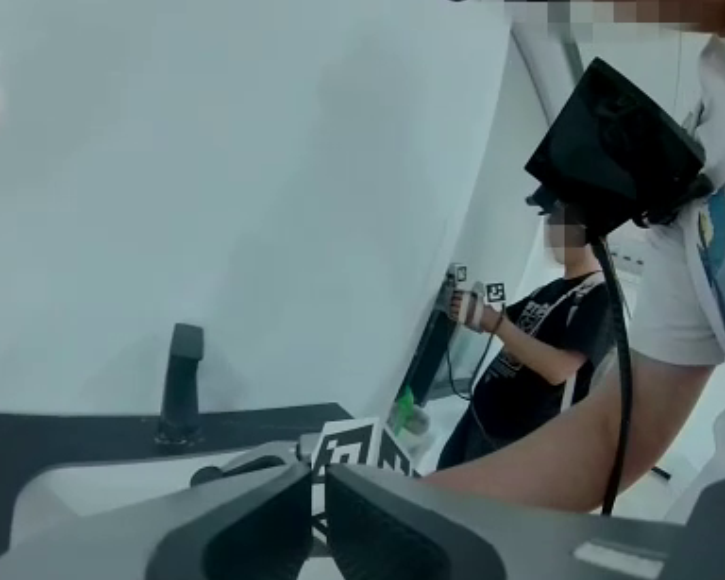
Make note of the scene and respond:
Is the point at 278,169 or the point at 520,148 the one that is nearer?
the point at 278,169

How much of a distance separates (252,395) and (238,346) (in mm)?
120

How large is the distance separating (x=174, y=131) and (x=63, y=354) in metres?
0.35

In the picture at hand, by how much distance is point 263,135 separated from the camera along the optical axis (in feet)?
1.35

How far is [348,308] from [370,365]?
0.690 feet

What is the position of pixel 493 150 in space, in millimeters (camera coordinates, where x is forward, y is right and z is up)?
(1403, 687, 730)

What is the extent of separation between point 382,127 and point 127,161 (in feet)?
1.55

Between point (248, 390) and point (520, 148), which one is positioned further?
point (520, 148)

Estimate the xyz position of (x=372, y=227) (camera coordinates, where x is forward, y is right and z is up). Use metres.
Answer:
(0.626, 0.024, 0.136)

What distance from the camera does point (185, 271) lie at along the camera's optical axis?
14.86 inches

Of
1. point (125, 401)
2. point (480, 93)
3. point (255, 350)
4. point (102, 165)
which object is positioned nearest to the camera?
point (102, 165)

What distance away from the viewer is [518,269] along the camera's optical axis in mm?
2027

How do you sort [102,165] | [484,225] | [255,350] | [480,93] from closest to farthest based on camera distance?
1. [102,165]
2. [255,350]
3. [480,93]
4. [484,225]

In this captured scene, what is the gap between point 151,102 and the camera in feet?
0.94

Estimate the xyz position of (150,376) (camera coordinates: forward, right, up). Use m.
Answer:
(0.364, -0.337, -0.133)

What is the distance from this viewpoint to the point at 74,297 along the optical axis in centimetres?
26.8

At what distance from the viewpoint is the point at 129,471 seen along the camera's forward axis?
0.26 meters

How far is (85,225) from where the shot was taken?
0.27 meters

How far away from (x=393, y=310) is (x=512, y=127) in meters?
1.46

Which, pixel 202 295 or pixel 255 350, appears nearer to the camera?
pixel 202 295

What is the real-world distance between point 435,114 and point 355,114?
26.8 cm

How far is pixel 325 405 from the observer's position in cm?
65.9

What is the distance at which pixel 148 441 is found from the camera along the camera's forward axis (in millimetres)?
321
